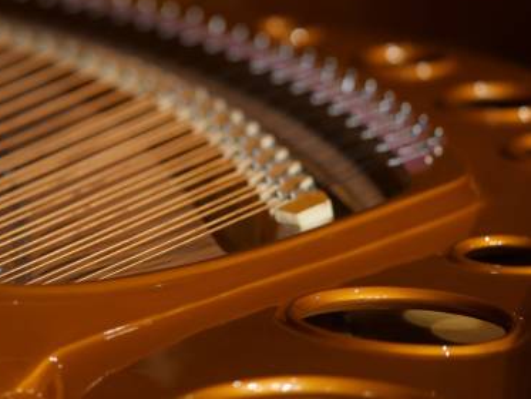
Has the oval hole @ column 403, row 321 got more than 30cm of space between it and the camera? Yes.
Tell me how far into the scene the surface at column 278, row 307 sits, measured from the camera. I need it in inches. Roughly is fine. The camera is 34in from the surface at column 278, row 307.
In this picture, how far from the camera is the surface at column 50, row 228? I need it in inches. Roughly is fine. It's roughly 38in from the lens.
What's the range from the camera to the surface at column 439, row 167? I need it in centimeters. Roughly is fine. 97cm from the camera.
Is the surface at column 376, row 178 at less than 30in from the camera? No.
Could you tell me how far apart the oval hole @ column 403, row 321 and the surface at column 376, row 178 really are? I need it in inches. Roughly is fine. Somewhere around 6in.
